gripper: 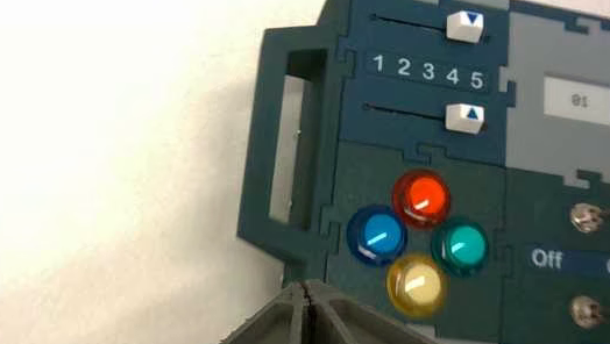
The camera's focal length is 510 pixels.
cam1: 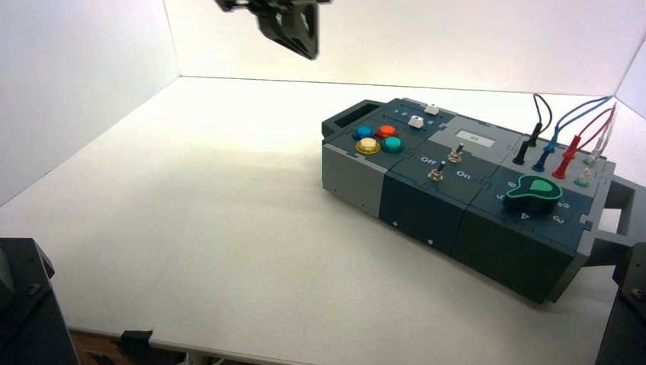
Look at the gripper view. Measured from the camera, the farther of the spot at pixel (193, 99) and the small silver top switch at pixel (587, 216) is the spot at pixel (193, 99).
